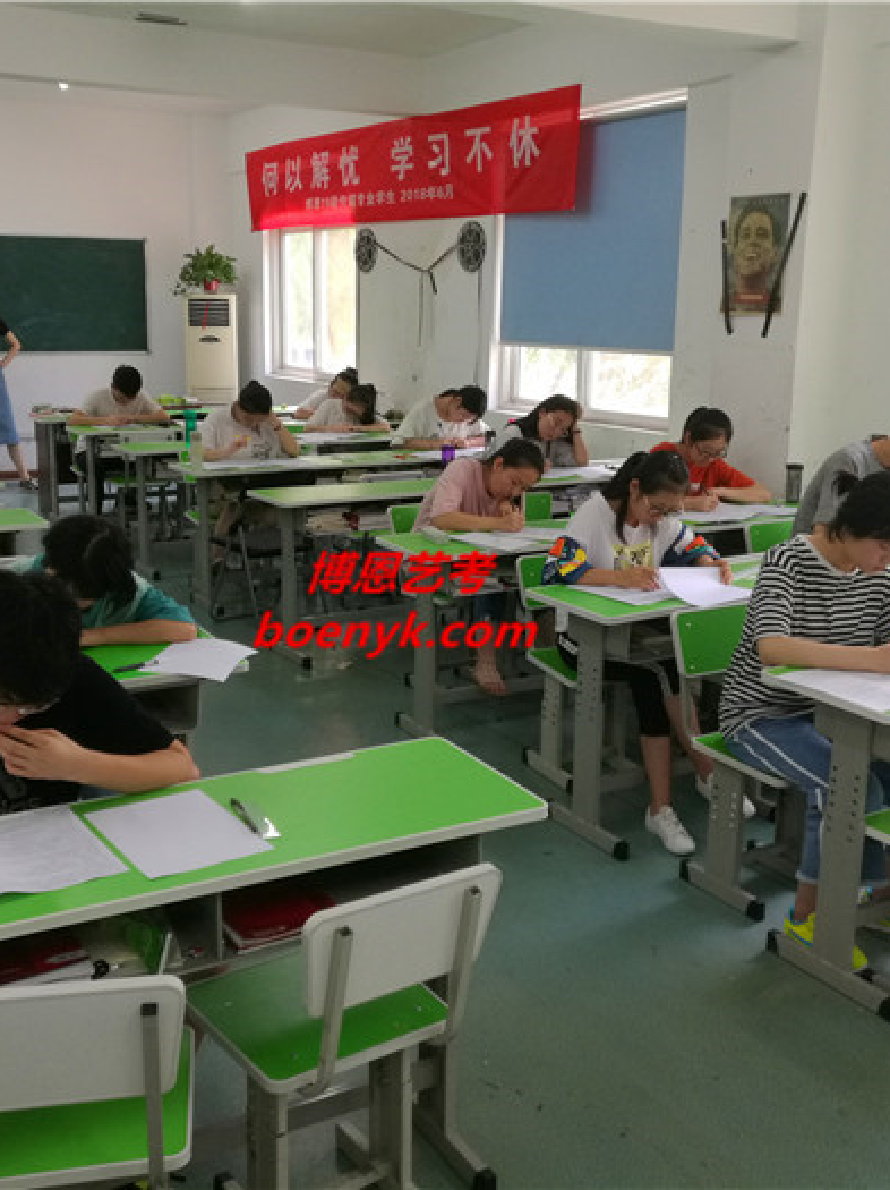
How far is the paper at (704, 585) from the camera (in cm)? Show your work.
Endpoints: (661, 588), (750, 588)
Real span ~ 26.8 cm
Apparent span = 750 - 661 = 89 px
Focal length ~ 1240 px
Depth = focal length * real span / apparent span = 1240 * 26.8 / 89 = 373.4 cm
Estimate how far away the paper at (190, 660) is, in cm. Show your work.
Endpoints: (138, 671), (256, 652)
Real span ~ 29.0 cm
Apparent span = sqrt((256 - 138)**2 + (671 - 652)**2) = 120 px
Depth = focal length * real span / apparent span = 1240 * 29.0 / 120 = 299.7 cm
